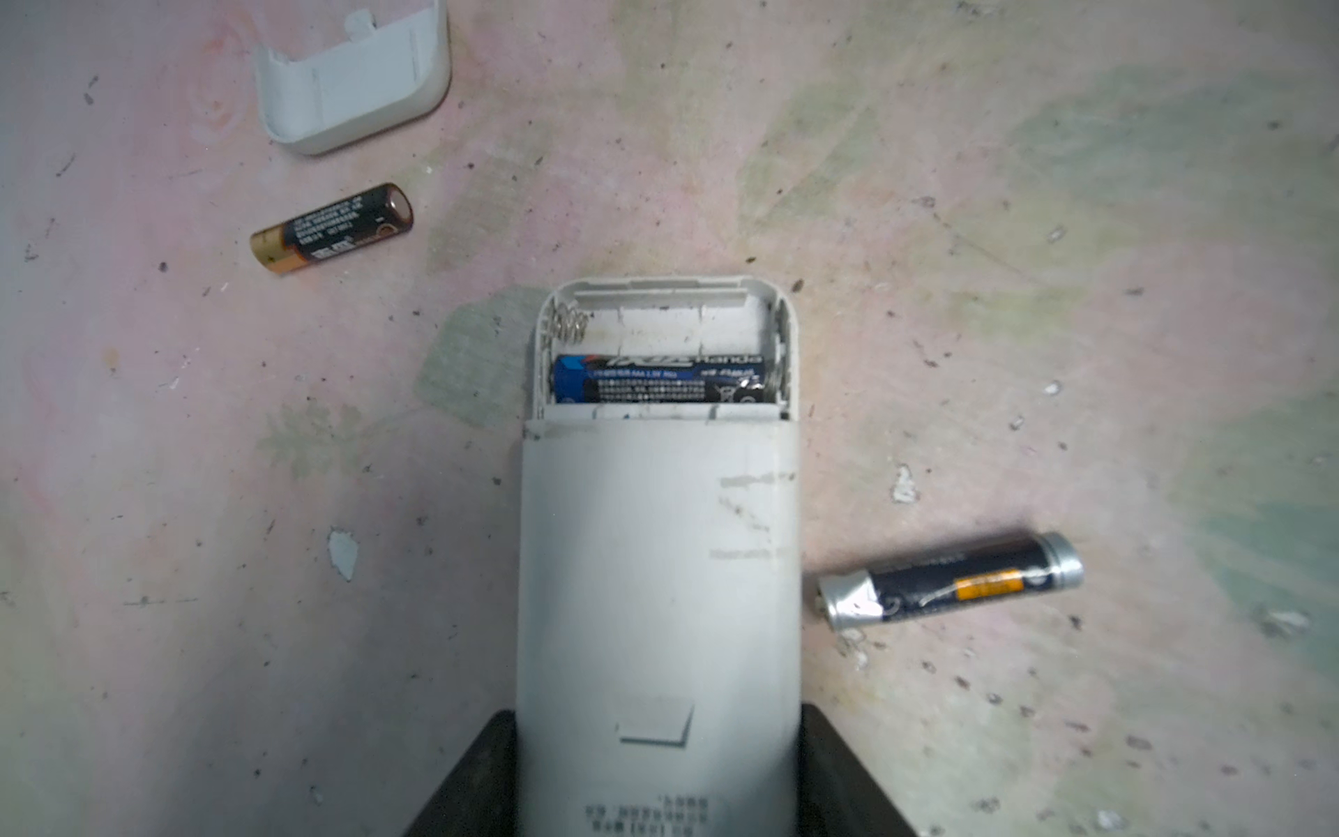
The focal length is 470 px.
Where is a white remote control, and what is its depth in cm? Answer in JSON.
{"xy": [660, 566], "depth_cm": 8.6}
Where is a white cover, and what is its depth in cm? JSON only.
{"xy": [354, 75], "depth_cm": 12.8}
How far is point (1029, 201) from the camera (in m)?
0.092
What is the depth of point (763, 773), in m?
0.083
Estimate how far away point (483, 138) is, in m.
0.121
